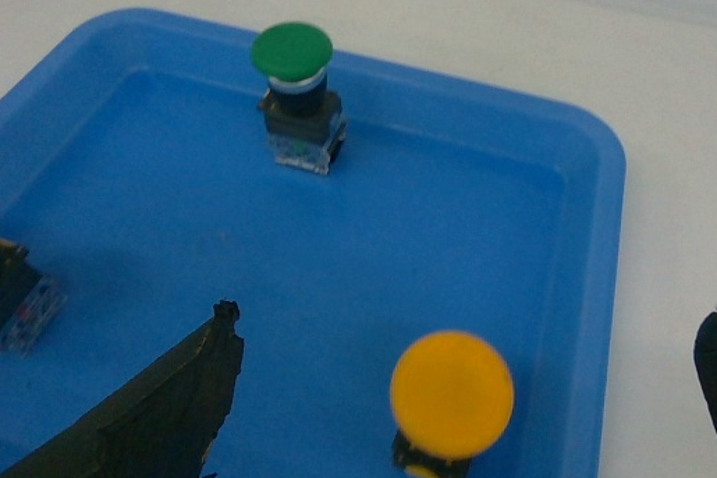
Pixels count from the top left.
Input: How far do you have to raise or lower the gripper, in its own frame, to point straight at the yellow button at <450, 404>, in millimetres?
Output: 68 mm down.
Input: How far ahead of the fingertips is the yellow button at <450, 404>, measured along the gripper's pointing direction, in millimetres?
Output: 43 mm.
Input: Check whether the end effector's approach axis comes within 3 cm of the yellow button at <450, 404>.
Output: No.
